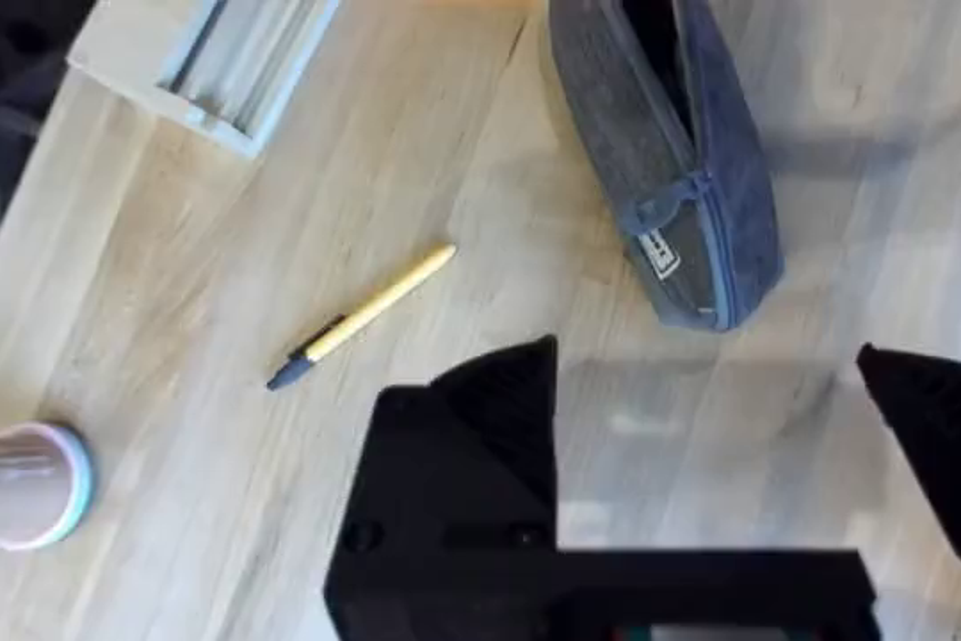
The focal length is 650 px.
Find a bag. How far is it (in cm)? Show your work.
Location: (682, 170)
Endpoints: (598, 179), (756, 127)
Apparent size = √((756 − 598)² + (179 − 127)²) = 166 px
Actual size ≈ 8.4 cm
Depth = focal length × actual size ÷ apparent size = 650 × 8.4 ÷ 166 = 32.9 cm
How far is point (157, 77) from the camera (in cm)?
39.4
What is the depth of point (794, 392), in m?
0.365
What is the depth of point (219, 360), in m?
0.426
